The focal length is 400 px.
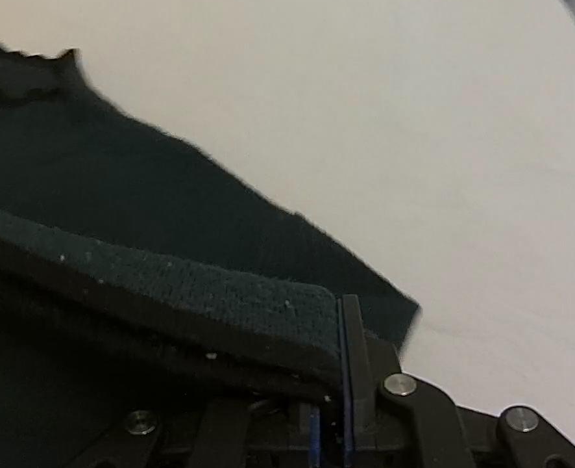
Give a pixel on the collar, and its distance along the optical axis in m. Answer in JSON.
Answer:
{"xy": [16, 71], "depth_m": 0.193}

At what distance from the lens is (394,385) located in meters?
0.08

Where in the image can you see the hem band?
[100, 253]

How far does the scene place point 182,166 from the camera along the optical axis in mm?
184

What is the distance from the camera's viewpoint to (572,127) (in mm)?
283

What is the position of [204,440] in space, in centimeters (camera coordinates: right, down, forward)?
(-1.5, 3.7, 6.3)

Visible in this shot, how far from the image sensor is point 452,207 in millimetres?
216

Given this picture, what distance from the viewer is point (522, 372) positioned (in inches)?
6.90

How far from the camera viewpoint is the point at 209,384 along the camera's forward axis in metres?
0.08

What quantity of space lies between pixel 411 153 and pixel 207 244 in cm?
13.5

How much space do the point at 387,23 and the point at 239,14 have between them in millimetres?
127

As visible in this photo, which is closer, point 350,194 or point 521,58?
point 350,194

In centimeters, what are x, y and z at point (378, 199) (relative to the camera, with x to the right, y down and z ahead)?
(4.8, -1.8, 20.8)

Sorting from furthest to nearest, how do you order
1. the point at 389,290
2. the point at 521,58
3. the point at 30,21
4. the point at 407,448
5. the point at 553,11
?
the point at 553,11, the point at 521,58, the point at 30,21, the point at 389,290, the point at 407,448

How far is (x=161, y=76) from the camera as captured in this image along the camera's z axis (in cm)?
21.7

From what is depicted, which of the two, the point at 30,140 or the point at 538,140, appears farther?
the point at 538,140

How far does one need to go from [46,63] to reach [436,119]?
261 millimetres

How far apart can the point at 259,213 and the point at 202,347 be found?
109mm

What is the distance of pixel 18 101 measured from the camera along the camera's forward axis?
18.3 centimetres
